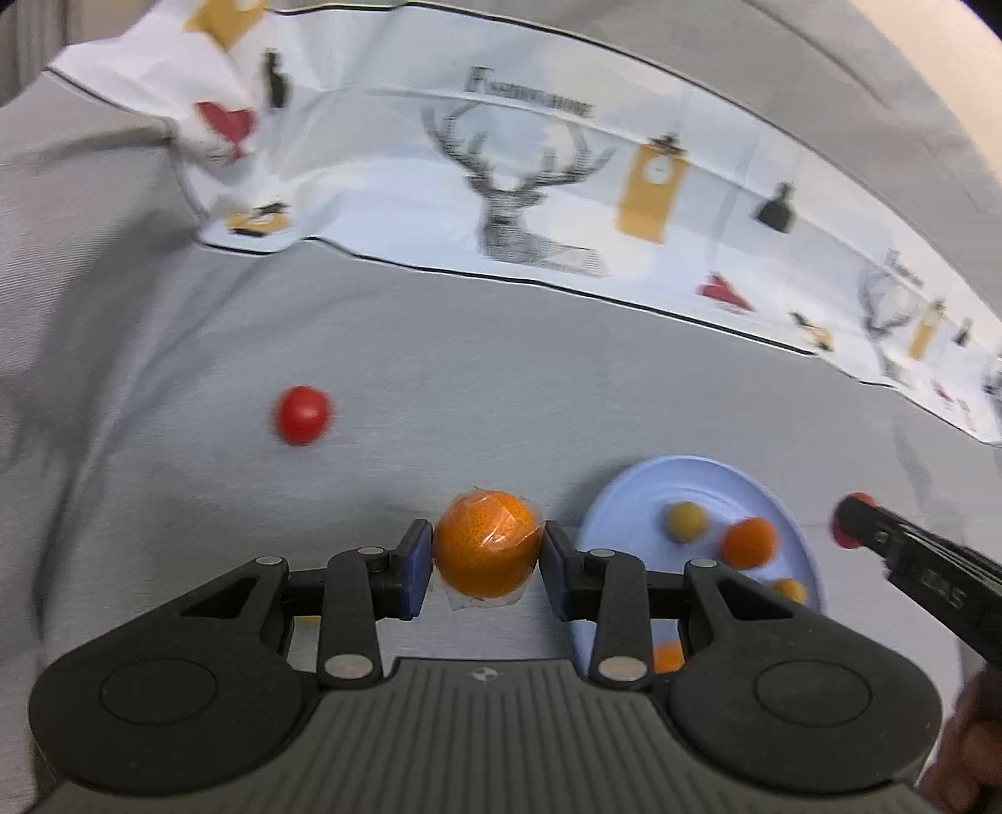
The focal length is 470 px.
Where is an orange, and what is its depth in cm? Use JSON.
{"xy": [485, 543], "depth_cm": 13.8}
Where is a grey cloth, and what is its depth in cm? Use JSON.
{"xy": [148, 351], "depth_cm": 25.9}
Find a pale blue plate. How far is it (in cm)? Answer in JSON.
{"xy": [624, 518], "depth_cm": 27.3}
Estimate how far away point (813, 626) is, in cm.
6.0
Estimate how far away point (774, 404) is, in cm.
38.5
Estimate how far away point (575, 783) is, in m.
0.040
